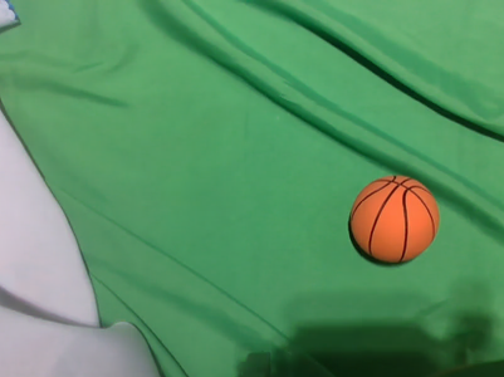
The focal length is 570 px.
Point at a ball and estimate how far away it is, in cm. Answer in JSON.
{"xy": [395, 220], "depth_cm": 36.9}
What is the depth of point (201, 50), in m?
0.423
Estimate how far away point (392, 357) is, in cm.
42.3
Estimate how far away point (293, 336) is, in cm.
42.4
